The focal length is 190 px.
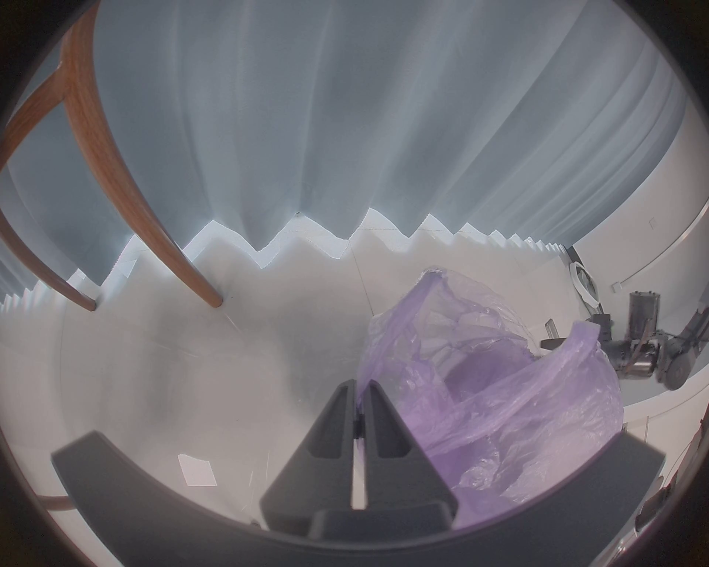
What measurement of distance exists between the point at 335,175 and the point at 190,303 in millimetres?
401

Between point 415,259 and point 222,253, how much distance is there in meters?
0.513

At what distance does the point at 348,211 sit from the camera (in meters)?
0.396

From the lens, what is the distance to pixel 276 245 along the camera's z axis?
43.6 cm

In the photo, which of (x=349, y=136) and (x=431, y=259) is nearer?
(x=349, y=136)

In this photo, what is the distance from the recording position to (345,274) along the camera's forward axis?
0.447 m

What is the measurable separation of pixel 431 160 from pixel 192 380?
2.133 feet

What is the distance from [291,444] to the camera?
0.263 m

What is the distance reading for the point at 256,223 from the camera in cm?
34.2

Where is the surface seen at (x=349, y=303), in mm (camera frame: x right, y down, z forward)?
(-10, 43, 413)

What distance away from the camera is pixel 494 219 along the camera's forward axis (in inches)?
24.77

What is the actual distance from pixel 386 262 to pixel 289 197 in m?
0.286

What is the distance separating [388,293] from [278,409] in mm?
338

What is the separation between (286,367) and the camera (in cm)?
32.3

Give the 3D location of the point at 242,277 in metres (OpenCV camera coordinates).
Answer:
(-0.244, -0.014, 0.380)

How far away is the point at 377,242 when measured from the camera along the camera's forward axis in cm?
52.9

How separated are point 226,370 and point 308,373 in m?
0.154

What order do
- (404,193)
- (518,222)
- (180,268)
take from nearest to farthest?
(180,268) → (404,193) → (518,222)

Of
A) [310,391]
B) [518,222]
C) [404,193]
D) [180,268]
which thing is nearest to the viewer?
[180,268]

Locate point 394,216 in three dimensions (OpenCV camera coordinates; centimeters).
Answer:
(10.9, -18.2, 49.3)

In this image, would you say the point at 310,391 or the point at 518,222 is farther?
the point at 518,222

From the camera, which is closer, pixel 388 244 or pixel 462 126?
pixel 462 126

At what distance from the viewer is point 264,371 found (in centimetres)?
30.9
